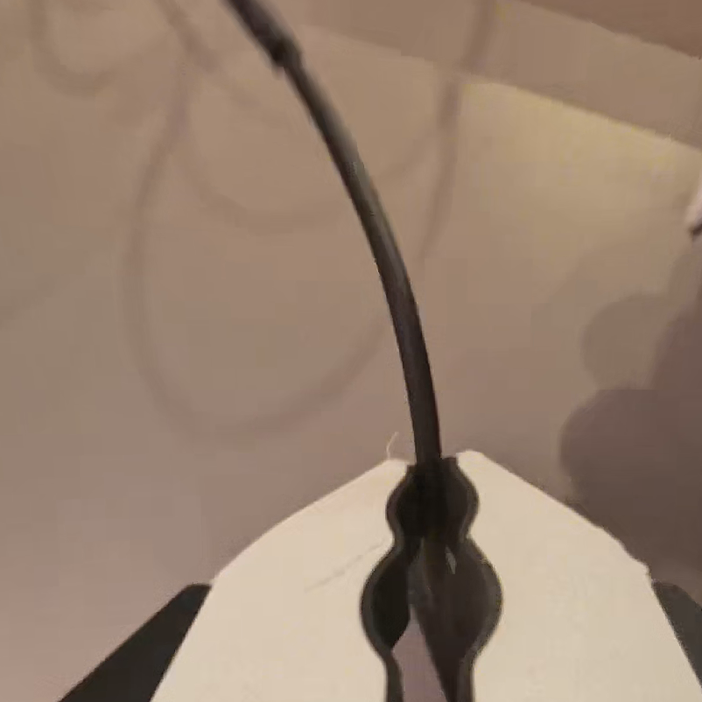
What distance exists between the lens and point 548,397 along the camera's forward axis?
24.6 cm

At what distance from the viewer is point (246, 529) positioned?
239 mm

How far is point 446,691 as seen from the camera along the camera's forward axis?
20.7 centimetres

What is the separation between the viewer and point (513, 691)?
2.74 inches

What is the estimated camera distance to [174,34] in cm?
31.1

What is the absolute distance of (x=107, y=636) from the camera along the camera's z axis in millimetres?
229

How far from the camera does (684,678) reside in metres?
0.069
